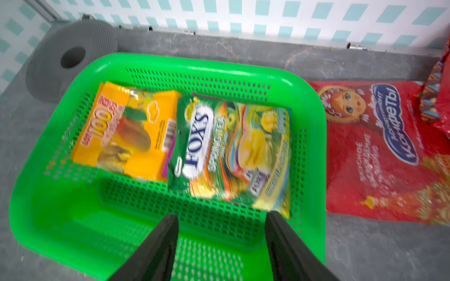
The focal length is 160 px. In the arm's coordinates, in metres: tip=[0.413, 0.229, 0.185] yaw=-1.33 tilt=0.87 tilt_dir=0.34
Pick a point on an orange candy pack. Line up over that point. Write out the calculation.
Orange candy pack: pixel (124, 142)
Spot straight below the gripper: (234, 214)
Offset right in the picture ~ -0.168 m
Offset up in the picture ~ 0.096 m
Picture right, in the arm's axes = (cos(yaw), sin(yaw)) = (cos(-1.33), sin(-1.33)) = (0.238, -0.971)
Picture up, in the arm's axes = (-sin(yaw), cos(yaw)) = (0.971, 0.238)
Move = offset right * picture right + offset up * picture up = -0.168 * (0.238, -0.971) + 0.096 * (0.971, 0.238) = (0.053, 0.186) m
New position = tip + move = (0.413, 0.229) + (0.053, 0.186) = (0.466, 0.415) m
Length of the move = sqrt(0.053**2 + 0.186**2) = 0.193 m
Lined up to begin with (within 0.02 m)? 0.193 >= 0.02, so no
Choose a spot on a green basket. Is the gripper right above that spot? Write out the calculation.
Green basket: pixel (85, 214)
Spot straight below the gripper: (234, 214)
Offset right in the picture ~ -0.230 m
Offset up in the picture ~ -0.002 m
Picture right, in the arm's axes = (cos(yaw), sin(yaw)) = (cos(-1.33), sin(-1.33)) = (0.238, -0.971)
Picture up, in the arm's axes = (-sin(yaw), cos(yaw)) = (0.971, 0.238)
Move = offset right * picture right + offset up * picture up = -0.230 * (0.238, -0.971) + (-0.002) * (0.971, 0.238) = (-0.057, 0.223) m
New position = tip + move = (0.413, 0.229) + (-0.057, 0.223) = (0.356, 0.452) m
Length of the move = sqrt((-0.057)**2 + 0.223**2) = 0.230 m
Lined up (within 0.02 m)? 0.230 >= 0.02, so no
